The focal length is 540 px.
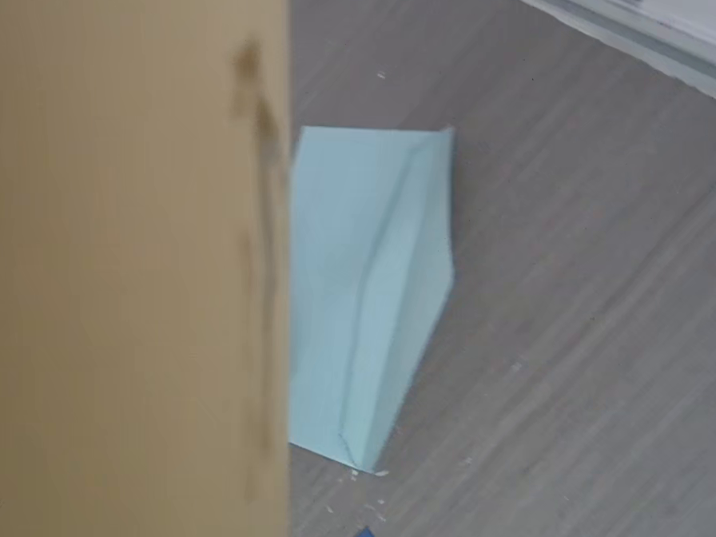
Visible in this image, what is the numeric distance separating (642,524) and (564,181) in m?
0.185

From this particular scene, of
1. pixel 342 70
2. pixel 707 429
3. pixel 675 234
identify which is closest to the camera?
pixel 707 429

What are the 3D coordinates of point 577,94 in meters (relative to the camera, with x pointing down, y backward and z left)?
(-0.107, -0.373, -0.141)

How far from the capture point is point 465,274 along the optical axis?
35.7 cm

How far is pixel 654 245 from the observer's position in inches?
12.91

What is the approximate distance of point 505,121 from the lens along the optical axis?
0.384 m

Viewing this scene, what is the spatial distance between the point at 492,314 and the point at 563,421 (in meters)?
0.068

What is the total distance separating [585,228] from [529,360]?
0.083 metres

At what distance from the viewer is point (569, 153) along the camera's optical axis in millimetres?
362

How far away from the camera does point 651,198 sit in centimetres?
33.7

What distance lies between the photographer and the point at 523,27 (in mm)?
404

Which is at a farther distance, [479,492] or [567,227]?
[567,227]

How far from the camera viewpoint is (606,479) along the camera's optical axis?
0.299 metres

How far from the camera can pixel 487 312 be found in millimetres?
345

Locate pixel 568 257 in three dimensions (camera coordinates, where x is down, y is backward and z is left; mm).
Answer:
(-6, -341, -124)

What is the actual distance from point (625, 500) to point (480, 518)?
7.3 cm

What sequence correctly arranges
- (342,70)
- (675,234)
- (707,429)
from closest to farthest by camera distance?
1. (707,429)
2. (675,234)
3. (342,70)

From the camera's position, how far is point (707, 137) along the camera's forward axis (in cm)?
33.9

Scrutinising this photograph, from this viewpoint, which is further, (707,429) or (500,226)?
(500,226)

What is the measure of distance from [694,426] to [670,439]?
1.2 centimetres

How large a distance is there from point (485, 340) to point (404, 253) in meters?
0.076

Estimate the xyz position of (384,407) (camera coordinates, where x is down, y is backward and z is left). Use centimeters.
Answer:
(8.2, -34.5, -1.4)

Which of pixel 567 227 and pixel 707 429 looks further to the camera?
pixel 567 227
